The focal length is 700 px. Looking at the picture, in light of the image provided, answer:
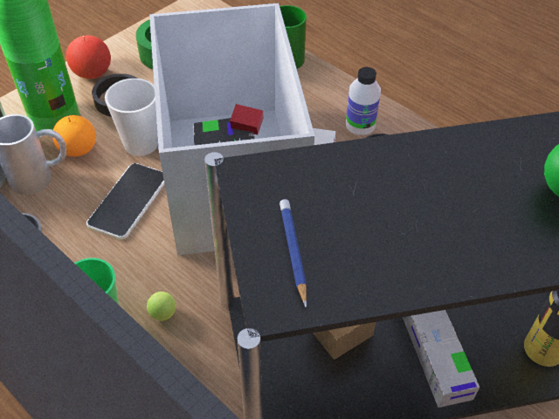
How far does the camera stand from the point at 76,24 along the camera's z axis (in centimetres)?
253.6

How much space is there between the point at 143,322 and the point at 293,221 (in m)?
0.36

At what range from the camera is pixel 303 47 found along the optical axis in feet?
4.30

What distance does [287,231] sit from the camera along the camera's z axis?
0.70 metres

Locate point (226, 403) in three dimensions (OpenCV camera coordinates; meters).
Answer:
(-0.068, 0.250, 0.899)

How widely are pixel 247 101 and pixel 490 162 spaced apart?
1.834 ft

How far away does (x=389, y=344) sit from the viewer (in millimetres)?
944

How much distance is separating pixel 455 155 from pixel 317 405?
1.181ft

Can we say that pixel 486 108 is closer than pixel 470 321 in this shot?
No

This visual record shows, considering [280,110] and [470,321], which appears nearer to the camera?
[470,321]

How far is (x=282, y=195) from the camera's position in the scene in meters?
0.74

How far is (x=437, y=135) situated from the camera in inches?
31.36

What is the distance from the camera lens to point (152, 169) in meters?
1.15

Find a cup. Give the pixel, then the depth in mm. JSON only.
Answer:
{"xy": [137, 122], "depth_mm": 1113}

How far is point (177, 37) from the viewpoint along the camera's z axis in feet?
3.62

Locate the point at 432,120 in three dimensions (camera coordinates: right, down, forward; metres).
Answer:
(0.488, -0.285, 2.224)

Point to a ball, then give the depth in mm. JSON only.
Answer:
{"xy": [161, 305], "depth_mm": 950}

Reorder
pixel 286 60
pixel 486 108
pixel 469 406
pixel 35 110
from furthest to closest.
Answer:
1. pixel 486 108
2. pixel 35 110
3. pixel 286 60
4. pixel 469 406

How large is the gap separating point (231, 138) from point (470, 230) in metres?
0.41
